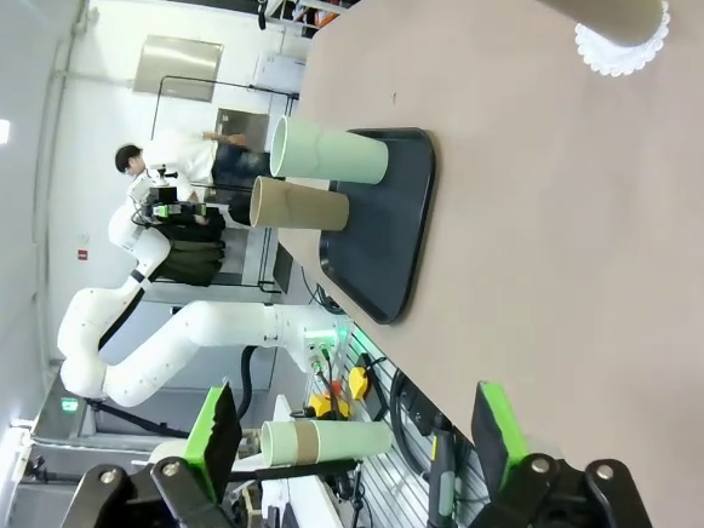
Q1. Which one's further back, the spot at pixel (179, 306) or the spot at pixel (663, 500)?
A1. The spot at pixel (179, 306).

Q2. What distance is there between the spot at pixel (663, 500) and the spot at pixel (406, 468)? Report lengths in cm.
A2. Approximately 61.7 cm.

Q3. What is the distance between the camera and the spot at pixel (257, 84)? Report lengths in cm.
A3. Approximately 403.1 cm.

Q4. So how far away from us is the spot at pixel (406, 468) in this picture? Report lengths in cm.
A4. Approximately 77.0 cm.

Q5. How distant is the spot at pixel (590, 308) from the spot at pixel (257, 84)? Report lengths in cm.
A5. Approximately 429.7 cm.

Q6. What's the range from the camera to the spot at pixel (389, 428)? Report lengths in cm.
A6. Approximately 85.0 cm.

Q7. What is the direct line distance between the spot at pixel (623, 457) and the spot at pixel (389, 428)? Report lengths in cm.
A7. Approximately 64.4 cm.

